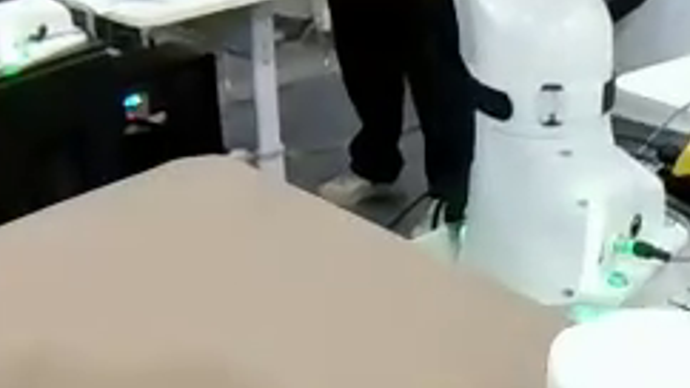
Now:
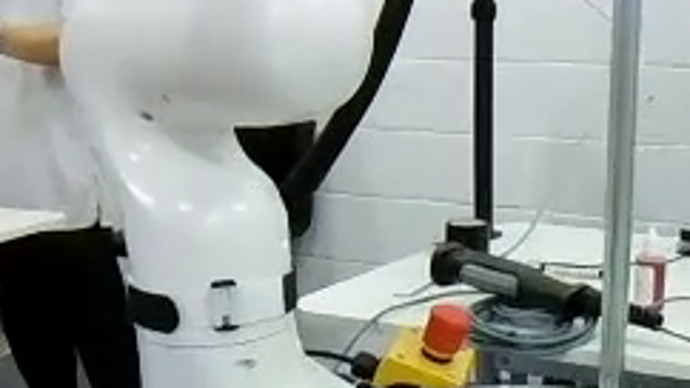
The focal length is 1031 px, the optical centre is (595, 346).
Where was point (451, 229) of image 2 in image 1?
out of view
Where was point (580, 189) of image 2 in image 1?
out of view
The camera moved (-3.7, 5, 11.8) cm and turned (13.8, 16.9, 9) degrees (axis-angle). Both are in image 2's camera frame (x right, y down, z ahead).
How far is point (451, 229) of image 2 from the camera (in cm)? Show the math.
In image 1: out of view, so can't triangulate
Depth by eye ≈ 122.3 cm
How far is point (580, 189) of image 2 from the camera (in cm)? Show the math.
In image 1: out of view, so can't triangulate
Depth by eye ≈ 275.1 cm
